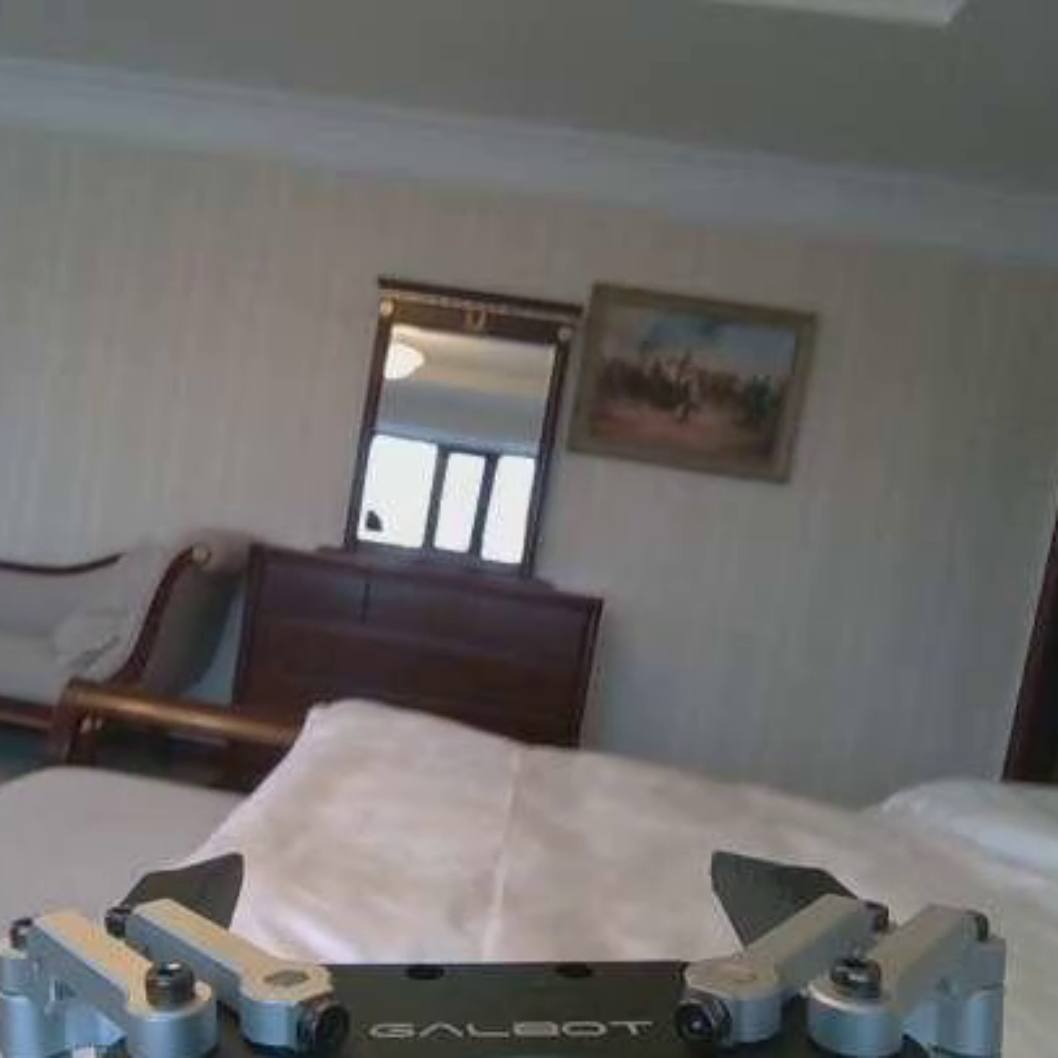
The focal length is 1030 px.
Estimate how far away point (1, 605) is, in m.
3.805
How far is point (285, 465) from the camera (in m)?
3.829
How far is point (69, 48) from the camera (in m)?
3.508
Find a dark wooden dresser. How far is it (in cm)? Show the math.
Position in the image: (480, 650)
Edges: (242, 623), (589, 666)
Size in pixels = sqrt((589 - 242)**2 + (666 - 623)**2) = 350 px
Physical size ~ 114.3 cm
Depth = focal length * physical size / size in pixels = 1030 * 114.3 / 350 = 336.4 cm
